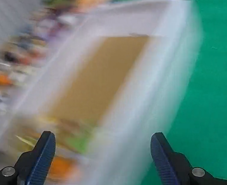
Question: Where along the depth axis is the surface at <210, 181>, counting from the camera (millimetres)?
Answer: Approximately 70 mm.

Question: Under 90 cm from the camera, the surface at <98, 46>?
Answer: Yep.

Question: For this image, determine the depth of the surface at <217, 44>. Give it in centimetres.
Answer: Approximately 33.8 cm.

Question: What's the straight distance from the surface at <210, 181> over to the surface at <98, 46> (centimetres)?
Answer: Approximately 51.6 cm.

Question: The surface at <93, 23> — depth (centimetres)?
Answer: Approximately 54.2 cm.

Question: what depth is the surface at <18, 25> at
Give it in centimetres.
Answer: Approximately 242.0 cm.

